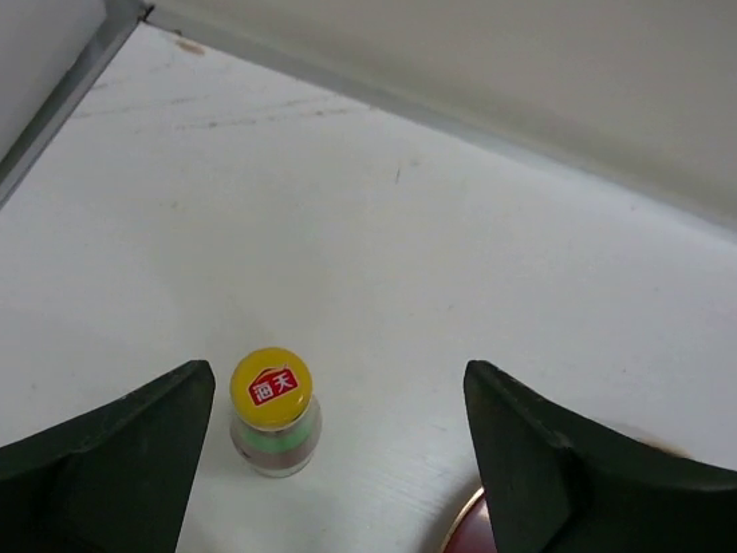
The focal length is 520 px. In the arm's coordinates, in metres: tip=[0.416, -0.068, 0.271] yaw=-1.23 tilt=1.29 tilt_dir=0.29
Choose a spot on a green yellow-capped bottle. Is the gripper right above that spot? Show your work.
Green yellow-capped bottle: at (271, 395)
Going straight down, the gripper lands at: (302, 449)
Error right in the picture ≈ -0.019 m
Error up in the picture ≈ 0.008 m
Picture right, in the arm's axes = (cos(yaw), sin(yaw)) = (cos(-1.23), sin(-1.23)) = (0.334, -0.942)
Picture up, in the arm's axes = (-sin(yaw), cos(yaw)) = (0.942, 0.334)
Move = error right × picture right + error up × picture up = -0.019 × (0.334, -0.942) + 0.008 × (0.942, 0.334) = (0.001, 0.021) m
Target = tip + move = (0.416, -0.068) + (0.001, 0.021) = (0.417, -0.047) m
Distance to move = √(0.001² + 0.021²) = 0.021 m
Lined up (within 0.02 m)? 0.021 ≥ 0.02, so no
